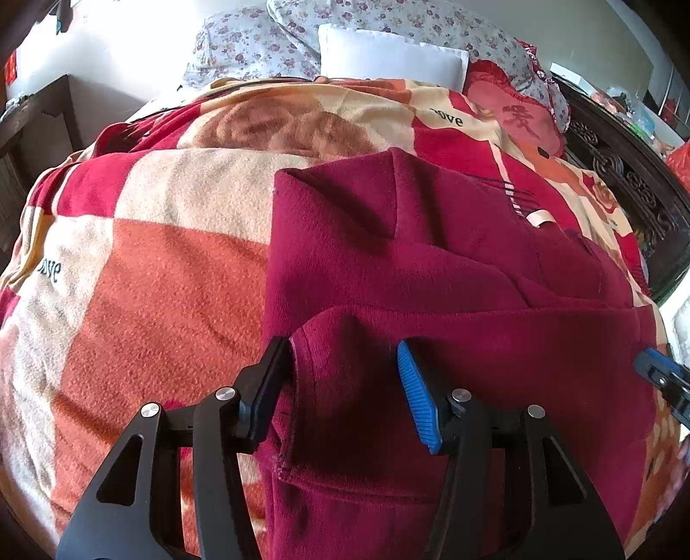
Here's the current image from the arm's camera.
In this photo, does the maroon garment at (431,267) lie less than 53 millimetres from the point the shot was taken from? no
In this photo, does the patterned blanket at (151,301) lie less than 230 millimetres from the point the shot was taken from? yes
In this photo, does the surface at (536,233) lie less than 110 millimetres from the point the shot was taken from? no
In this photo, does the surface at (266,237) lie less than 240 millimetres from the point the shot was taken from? yes
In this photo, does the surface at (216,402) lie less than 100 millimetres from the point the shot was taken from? yes
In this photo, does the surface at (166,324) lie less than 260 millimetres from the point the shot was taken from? yes
